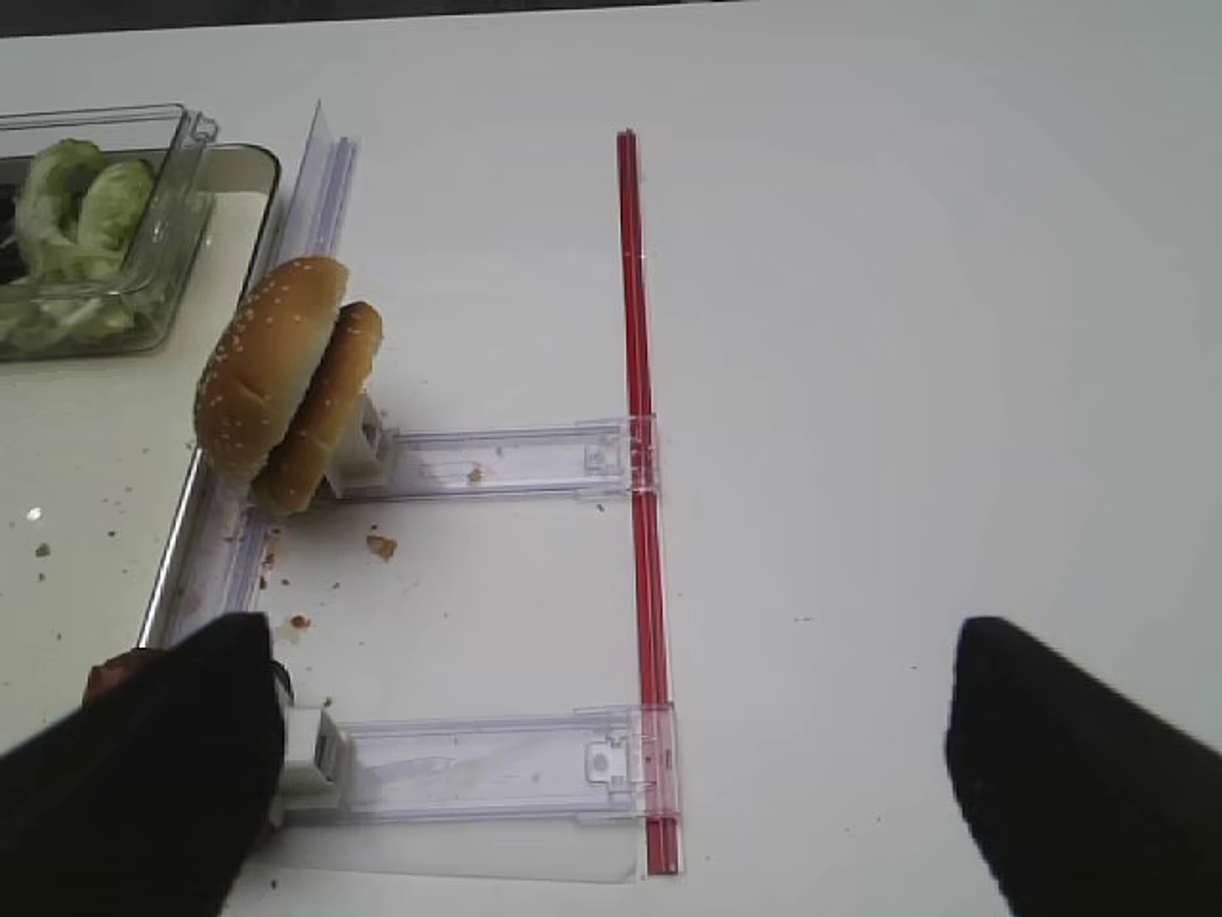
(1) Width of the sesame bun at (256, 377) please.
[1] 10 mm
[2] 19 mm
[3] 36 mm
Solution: 3
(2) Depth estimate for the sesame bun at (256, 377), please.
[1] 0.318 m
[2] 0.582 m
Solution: 1
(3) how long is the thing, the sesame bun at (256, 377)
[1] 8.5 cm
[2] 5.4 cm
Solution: 1
